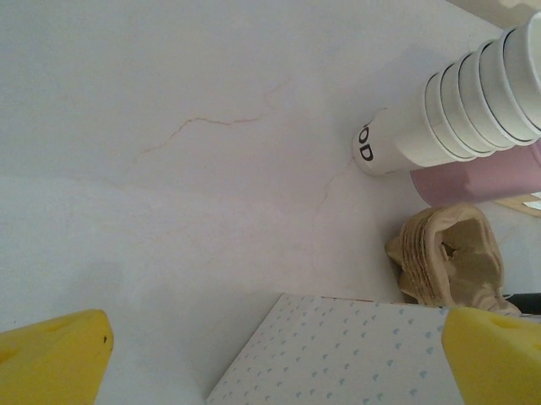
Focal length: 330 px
- For the log: distance between the white dotted paper bag @ [363, 354] and the cups @ [473, 101] (centimetres)? No need to be exact. Number only.
= 20
- Identify the one closer to the camera: the surface at [386, 182] or the white dotted paper bag @ [363, 354].
= white dotted paper bag @ [363, 354]
- How far does the cups @ [473, 101] lie from the point of view of this shot (centimetres)? No need to be exact. Number only.
= 25
- Give the depth of the surface at [505, 105] relative to the camera. Give it in centimetres. No need to be exact. Number only.
= 23
- From where this photo was taken, how far away is the surface at [28, 95] (centimetres)? No need to be exact. Number only.
= 25
